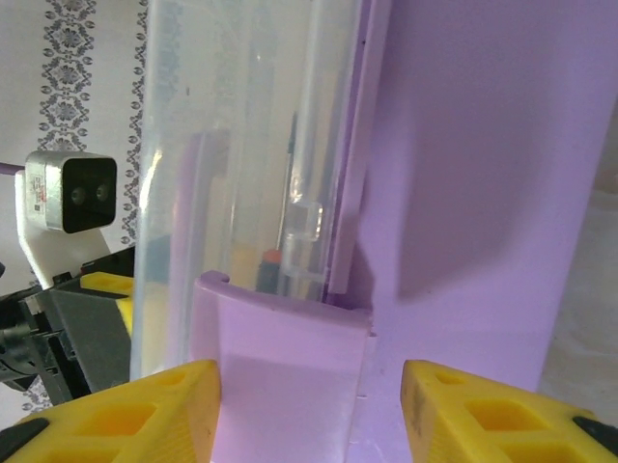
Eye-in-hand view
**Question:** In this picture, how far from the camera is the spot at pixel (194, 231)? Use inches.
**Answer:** around 4.3 in

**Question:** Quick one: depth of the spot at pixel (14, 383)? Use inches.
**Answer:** around 9.6 in

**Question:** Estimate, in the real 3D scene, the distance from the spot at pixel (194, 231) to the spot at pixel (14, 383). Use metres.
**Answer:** around 0.227 m

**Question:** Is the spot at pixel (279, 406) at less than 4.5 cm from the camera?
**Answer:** no

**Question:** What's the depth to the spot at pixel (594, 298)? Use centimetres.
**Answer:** around 14.4 cm

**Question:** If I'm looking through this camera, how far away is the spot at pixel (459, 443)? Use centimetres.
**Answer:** around 6.1 cm

